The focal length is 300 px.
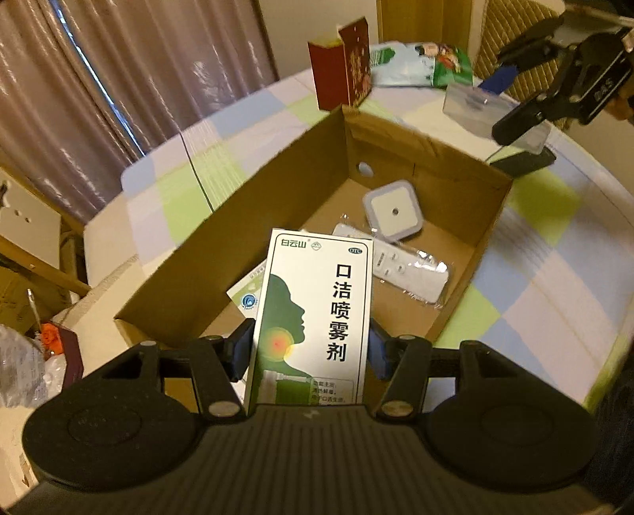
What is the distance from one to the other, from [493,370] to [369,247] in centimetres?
9.1

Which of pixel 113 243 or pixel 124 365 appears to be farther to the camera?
pixel 113 243

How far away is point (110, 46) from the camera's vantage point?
80.5cm

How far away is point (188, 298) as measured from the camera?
28.5 cm

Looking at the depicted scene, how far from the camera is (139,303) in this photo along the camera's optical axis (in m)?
0.231

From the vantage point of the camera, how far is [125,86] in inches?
38.94

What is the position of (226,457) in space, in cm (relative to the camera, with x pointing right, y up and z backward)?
(-1.6, -3.9, -4.5)

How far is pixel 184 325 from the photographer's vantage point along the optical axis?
0.981 ft

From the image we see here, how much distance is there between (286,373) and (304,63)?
4.424 feet

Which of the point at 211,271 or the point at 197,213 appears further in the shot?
the point at 197,213

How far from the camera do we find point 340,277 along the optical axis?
0.474 feet

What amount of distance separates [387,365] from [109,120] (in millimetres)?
1488

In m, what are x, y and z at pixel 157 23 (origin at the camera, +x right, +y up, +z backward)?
(-0.675, 1.011, -0.869)

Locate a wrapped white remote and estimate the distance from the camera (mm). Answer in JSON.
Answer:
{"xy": [400, 269], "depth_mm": 316}

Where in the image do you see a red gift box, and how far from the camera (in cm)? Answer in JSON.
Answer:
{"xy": [341, 67], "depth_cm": 41.2}

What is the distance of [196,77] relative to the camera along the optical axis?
1189mm

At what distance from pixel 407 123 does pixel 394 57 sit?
206mm

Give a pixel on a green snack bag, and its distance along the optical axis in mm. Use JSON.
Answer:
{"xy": [420, 63], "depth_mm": 494}

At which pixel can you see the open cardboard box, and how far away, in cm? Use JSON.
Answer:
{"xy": [452, 159], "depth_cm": 26.3}

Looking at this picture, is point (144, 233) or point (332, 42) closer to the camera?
point (332, 42)

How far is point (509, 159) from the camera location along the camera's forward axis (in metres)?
0.382
